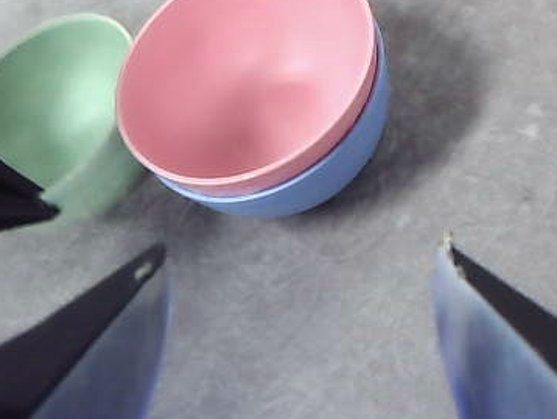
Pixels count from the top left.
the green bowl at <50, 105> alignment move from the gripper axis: Left: 17.7 centimetres and down: 9.3 centimetres.
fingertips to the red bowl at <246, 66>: 32.7 centimetres.
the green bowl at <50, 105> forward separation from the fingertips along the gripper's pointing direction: 35.0 centimetres.
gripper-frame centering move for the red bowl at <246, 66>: Left: 3.6 centimetres and down: 5.6 centimetres.
